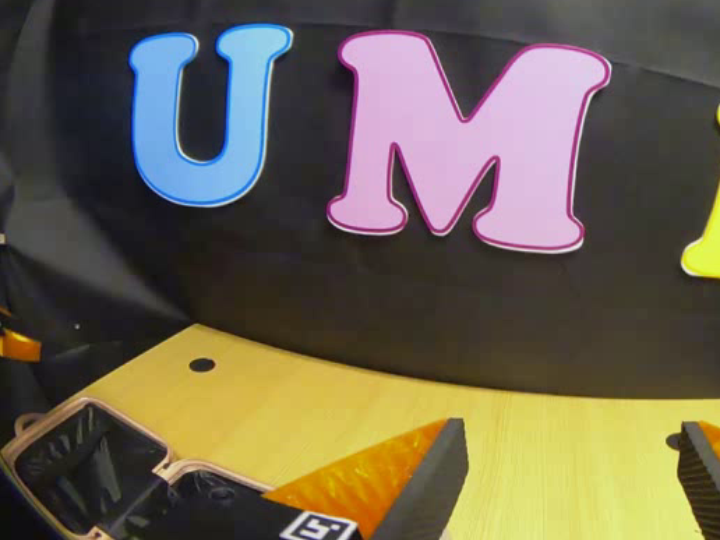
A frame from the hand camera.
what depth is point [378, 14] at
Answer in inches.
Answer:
It's roughly 21.4 in from the lens.
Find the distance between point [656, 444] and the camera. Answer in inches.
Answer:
Point [656, 444] sits about 21.1 in away.
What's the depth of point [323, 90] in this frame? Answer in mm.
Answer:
Its depth is about 608 mm.
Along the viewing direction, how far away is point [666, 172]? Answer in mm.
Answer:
482 mm or so.
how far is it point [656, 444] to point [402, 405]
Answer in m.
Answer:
Estimated: 0.421 m.
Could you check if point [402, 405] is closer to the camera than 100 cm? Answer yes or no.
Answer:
yes
